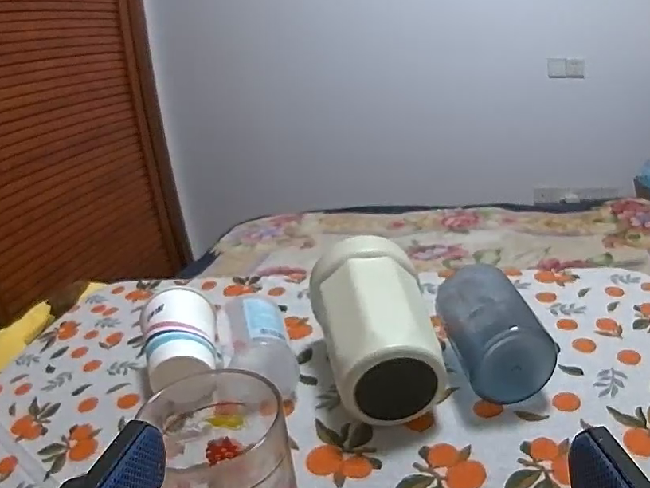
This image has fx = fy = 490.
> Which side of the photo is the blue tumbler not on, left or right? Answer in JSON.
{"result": "left"}
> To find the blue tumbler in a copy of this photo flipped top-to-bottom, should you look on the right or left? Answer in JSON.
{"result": "right"}
